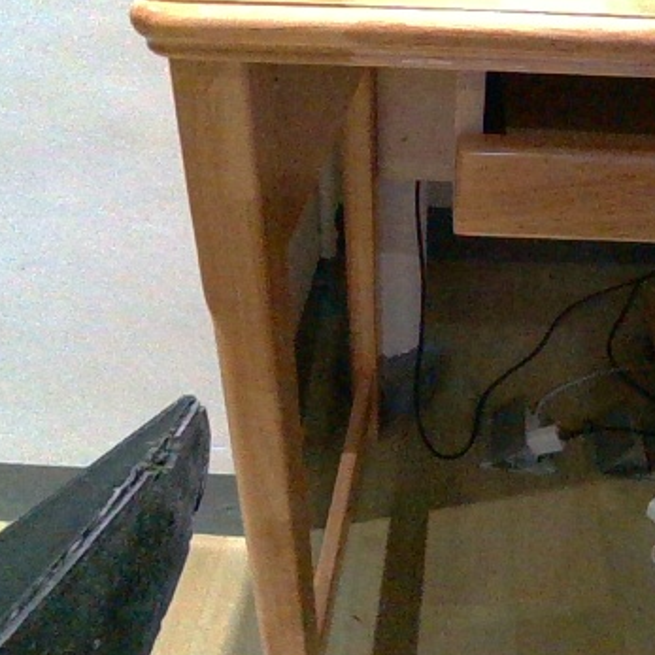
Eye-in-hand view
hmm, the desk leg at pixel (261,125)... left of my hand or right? left
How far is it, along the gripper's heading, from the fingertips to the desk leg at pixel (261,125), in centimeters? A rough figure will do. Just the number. 28
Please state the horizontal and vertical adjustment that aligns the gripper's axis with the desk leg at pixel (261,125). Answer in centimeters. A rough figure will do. 10 to the left and 5 down
